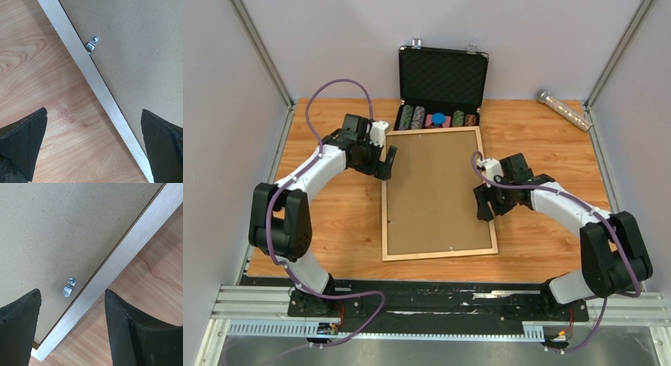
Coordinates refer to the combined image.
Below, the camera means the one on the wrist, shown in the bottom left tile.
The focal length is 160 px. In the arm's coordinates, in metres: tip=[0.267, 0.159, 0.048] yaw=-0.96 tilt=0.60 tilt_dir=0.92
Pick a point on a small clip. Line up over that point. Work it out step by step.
Small clip: pixel (69, 286)
Going straight down, the gripper lands at: (76, 284)
Offset right in the image ≈ -0.009 m
Offset up in the image ≈ -0.004 m
Image right, in the arm's axes = (cos(yaw), sin(yaw)) = (cos(-0.96), sin(-0.96)) = (0.574, -0.819)
Image up, in the arm's axes = (-sin(yaw), cos(yaw)) = (0.819, 0.574)
Move = offset right * image right + offset up * image up = -0.009 * (0.574, -0.819) + (-0.004) * (0.819, 0.574) = (-0.008, 0.005) m
New position = tip + move = (0.267, 0.159) + (-0.008, 0.005) = (0.259, 0.164) m
Length of the move = sqrt((-0.008)^2 + 0.005^2) = 0.009 m
Already lined up (within 0.02 m)? 0.009 < 0.02, so yes
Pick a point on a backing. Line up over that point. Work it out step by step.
Backing: pixel (12, 232)
Going straight down, the gripper lands at: (76, 284)
Offset right in the image ≈ -0.068 m
Offset up in the image ≈ 0.053 m
Image right, in the arm's axes = (cos(yaw), sin(yaw)) = (cos(-0.96), sin(-0.96)) = (0.574, -0.819)
Image up, in the arm's axes = (-sin(yaw), cos(yaw)) = (0.819, 0.574)
Move = offset right * image right + offset up * image up = -0.068 * (0.574, -0.819) + 0.053 * (0.819, 0.574) = (0.004, 0.086) m
New position = tip + move = (0.267, 0.159) + (0.004, 0.086) = (0.271, 0.245) m
Length of the move = sqrt(0.004^2 + 0.086^2) = 0.086 m
Already lined up (within 0.02 m)? 0.086 >= 0.02, so no
